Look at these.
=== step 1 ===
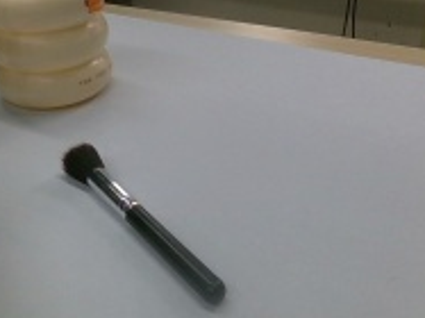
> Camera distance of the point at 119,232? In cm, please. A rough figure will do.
27 cm
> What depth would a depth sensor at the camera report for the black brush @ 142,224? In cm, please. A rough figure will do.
26 cm
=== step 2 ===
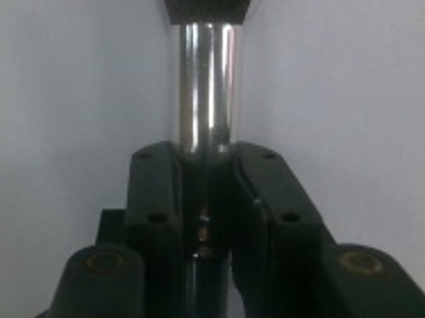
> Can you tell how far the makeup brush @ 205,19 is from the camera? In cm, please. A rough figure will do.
8 cm
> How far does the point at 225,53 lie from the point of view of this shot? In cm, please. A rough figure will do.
8 cm
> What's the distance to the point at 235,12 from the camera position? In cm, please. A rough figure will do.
8 cm
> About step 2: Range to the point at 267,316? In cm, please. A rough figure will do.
7 cm
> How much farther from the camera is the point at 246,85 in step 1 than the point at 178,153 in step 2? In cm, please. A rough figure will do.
34 cm
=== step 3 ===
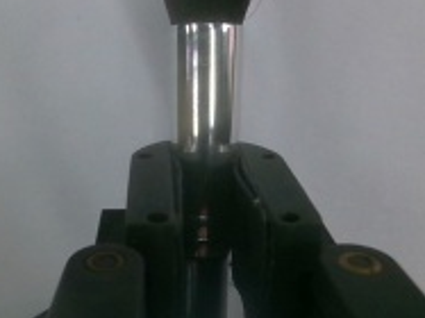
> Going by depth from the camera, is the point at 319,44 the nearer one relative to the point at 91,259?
no
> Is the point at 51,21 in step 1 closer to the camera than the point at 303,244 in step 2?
no
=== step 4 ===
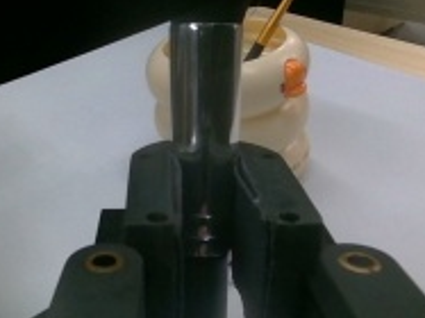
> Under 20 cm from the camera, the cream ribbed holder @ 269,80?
no
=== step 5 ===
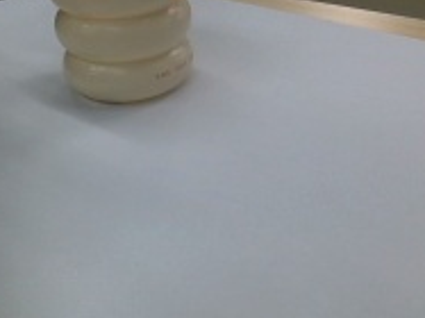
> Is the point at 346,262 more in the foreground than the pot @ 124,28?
yes
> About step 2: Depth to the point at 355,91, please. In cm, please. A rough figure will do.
11 cm
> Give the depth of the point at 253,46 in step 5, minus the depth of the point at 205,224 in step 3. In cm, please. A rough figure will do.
35 cm
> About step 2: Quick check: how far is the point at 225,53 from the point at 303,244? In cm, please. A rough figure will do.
3 cm
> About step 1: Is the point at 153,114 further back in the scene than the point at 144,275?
yes
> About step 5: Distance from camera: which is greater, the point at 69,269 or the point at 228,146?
the point at 228,146
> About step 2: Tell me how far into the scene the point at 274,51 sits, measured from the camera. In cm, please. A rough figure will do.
10 cm
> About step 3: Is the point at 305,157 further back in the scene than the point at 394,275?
yes
